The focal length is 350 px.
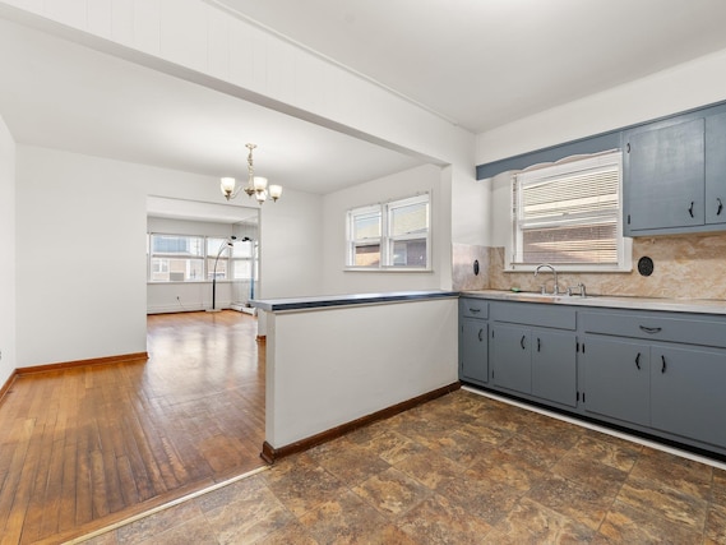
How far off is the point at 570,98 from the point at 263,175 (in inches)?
155

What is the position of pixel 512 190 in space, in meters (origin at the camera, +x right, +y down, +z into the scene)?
(1.66, -0.91, 3.82)

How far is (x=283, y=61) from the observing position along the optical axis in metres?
2.19

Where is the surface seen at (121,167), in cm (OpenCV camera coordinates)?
(-315, -137, 455)

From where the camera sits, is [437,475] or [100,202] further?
[100,202]

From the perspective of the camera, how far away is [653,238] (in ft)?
9.25

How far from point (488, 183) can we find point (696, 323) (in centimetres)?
233

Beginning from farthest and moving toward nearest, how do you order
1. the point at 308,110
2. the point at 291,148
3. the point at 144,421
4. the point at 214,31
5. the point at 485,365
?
the point at 291,148 → the point at 485,365 → the point at 144,421 → the point at 308,110 → the point at 214,31

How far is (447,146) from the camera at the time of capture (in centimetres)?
345

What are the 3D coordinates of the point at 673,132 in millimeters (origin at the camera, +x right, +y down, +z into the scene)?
(2297, -1041, 2525)

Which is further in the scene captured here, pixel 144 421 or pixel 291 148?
pixel 291 148

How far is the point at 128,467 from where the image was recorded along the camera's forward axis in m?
2.15

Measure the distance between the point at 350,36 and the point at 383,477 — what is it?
8.91 ft

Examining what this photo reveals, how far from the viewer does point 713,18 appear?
80.1 inches

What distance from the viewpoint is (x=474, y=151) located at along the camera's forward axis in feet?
12.4

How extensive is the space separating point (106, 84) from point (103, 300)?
2.89 m

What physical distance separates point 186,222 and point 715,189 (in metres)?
10.2

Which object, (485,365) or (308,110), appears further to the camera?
(485,365)

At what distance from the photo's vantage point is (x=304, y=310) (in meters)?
2.34

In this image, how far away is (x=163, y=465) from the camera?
217 centimetres

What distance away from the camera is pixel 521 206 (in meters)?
3.79

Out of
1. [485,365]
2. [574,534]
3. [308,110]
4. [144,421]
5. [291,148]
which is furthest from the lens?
[291,148]

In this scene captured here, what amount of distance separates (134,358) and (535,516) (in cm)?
489
